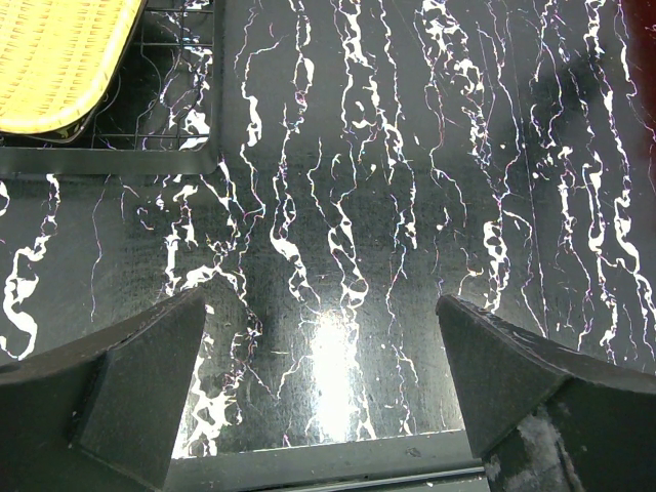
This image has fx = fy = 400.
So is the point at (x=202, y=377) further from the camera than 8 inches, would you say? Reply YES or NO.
YES

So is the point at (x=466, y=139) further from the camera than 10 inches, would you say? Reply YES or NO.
YES

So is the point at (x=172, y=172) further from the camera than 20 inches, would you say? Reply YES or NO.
NO

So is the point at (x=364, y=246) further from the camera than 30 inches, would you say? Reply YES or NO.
NO

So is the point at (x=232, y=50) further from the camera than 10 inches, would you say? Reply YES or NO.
YES

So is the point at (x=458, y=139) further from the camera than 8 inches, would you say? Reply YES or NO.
YES

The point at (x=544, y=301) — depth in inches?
~16.4 inches

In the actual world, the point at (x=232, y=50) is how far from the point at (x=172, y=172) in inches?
~5.8 inches

